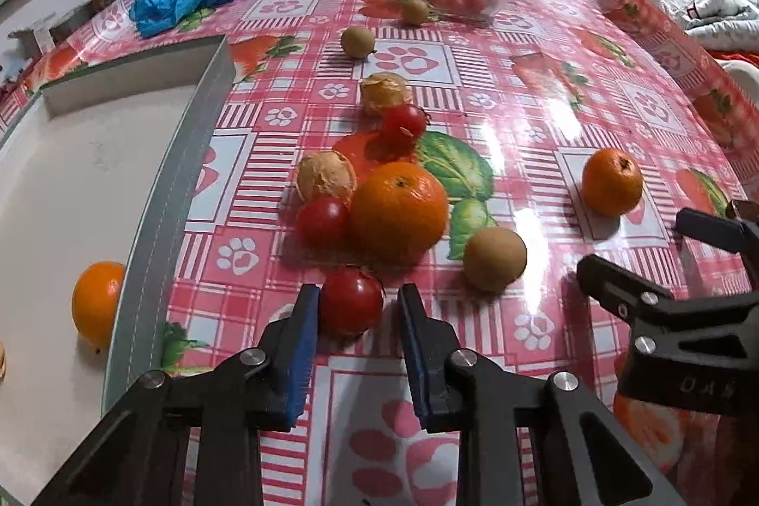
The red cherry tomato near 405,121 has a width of 0.022 m.
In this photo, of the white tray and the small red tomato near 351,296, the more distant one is the white tray.
